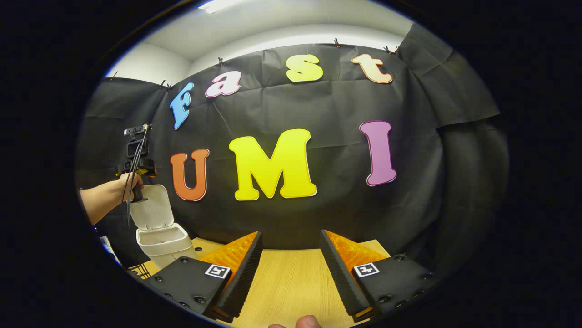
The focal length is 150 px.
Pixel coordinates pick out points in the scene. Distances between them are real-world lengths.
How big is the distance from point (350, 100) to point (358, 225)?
0.669m

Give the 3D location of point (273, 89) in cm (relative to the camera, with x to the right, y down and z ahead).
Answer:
(-9.4, -44.2, 62.8)

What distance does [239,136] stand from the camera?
2.071ft

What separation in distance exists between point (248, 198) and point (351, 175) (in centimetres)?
45.8

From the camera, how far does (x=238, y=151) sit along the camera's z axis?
0.627 meters

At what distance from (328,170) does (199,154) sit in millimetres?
645

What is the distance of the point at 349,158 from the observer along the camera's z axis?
22.36 inches

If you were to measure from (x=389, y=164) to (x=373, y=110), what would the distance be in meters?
0.293

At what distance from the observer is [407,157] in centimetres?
53.9

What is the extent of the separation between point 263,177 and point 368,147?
0.477m

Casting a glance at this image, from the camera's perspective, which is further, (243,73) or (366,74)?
(243,73)

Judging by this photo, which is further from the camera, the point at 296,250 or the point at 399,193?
the point at 296,250

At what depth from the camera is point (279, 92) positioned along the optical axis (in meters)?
0.623

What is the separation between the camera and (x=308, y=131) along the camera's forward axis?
0.591 m

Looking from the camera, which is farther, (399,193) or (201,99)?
(201,99)

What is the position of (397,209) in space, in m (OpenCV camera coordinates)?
(0.519, 0.231, 0.561)

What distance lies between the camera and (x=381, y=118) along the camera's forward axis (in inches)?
21.82

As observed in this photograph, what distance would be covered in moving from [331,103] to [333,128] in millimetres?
139

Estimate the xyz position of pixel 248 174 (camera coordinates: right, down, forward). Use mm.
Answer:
(-196, 31, 618)

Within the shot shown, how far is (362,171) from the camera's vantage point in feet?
1.850

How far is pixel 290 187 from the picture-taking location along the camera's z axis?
1.949 feet
